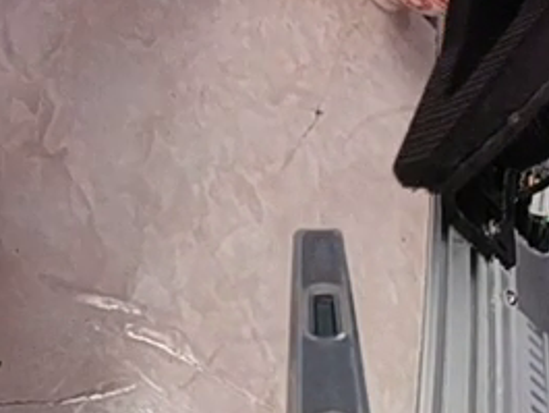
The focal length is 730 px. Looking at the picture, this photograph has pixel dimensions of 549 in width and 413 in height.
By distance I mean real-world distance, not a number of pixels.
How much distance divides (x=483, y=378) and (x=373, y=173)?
132 millimetres

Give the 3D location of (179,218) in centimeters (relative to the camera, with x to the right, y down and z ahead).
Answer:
(-3.8, 0.5, 28.9)

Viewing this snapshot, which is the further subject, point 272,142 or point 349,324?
point 272,142

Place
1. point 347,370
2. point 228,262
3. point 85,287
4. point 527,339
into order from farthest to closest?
point 527,339
point 228,262
point 85,287
point 347,370

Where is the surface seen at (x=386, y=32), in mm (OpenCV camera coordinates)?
(82, -131, 533)

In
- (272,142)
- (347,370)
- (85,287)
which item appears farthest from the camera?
(272,142)

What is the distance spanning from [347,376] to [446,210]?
37.1cm

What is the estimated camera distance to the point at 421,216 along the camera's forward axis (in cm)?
43.0

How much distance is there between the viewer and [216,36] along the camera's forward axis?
0.371 metres

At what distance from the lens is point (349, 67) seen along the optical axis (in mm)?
458

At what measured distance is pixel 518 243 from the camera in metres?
0.508

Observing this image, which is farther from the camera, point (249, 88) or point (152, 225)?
point (249, 88)

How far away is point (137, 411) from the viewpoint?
231 millimetres

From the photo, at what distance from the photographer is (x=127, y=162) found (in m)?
0.283

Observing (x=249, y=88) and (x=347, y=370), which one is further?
(x=249, y=88)

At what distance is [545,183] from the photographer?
541 mm

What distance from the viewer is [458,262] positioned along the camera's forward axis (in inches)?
17.05

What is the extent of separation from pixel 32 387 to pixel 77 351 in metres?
0.022

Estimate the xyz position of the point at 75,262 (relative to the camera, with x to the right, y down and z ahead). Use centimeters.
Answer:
(-6.8, 1.8, 24.3)

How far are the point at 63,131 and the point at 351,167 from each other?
0.180 metres

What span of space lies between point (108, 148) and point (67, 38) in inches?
2.12

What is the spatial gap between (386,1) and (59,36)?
0.318 metres

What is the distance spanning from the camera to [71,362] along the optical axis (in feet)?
0.730
